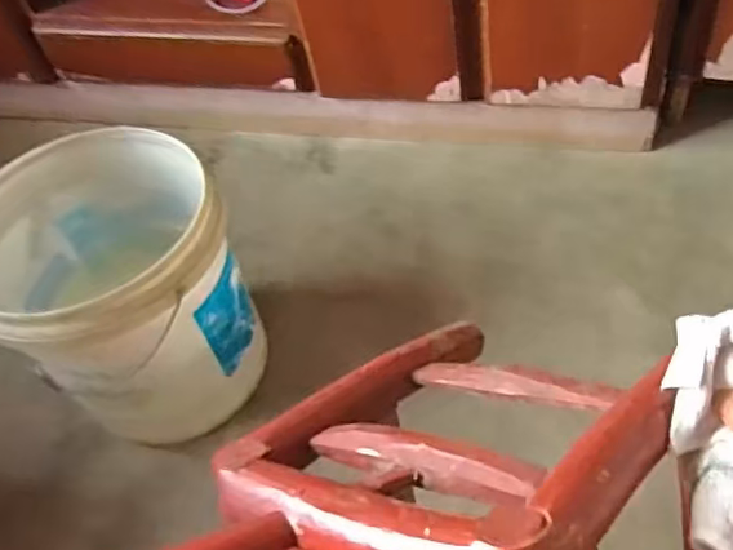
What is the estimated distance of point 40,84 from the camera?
1.384 meters

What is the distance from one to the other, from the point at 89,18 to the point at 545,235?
867mm

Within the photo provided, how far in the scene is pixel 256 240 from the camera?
1221 millimetres

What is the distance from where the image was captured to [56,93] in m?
1.402

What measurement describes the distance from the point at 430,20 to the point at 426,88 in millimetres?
134

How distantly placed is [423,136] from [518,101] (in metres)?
0.190

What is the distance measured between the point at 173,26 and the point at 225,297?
0.622m

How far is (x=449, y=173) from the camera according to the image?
4.208 feet

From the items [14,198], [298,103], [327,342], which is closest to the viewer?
[14,198]

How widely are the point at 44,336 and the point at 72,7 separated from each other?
71.5cm

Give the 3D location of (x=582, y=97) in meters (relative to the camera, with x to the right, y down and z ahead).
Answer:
(0.353, -0.289, 1.124)

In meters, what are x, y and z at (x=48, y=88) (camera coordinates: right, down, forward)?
(-0.572, -0.346, 1.395)

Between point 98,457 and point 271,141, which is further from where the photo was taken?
point 271,141

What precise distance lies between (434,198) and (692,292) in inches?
19.19

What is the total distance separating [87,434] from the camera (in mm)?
997

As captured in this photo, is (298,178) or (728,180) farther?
(298,178)

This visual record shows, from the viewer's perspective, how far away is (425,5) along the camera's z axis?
107.4 cm

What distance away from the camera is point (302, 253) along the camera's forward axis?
1165 mm

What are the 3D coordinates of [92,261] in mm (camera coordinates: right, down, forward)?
(-372, -23, 1069)

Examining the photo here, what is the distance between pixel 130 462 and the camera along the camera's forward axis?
1.041 m

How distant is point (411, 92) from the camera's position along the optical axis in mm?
1218

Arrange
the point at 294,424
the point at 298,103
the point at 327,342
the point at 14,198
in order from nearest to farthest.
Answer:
the point at 294,424 < the point at 14,198 < the point at 327,342 < the point at 298,103

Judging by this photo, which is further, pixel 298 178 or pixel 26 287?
pixel 298 178
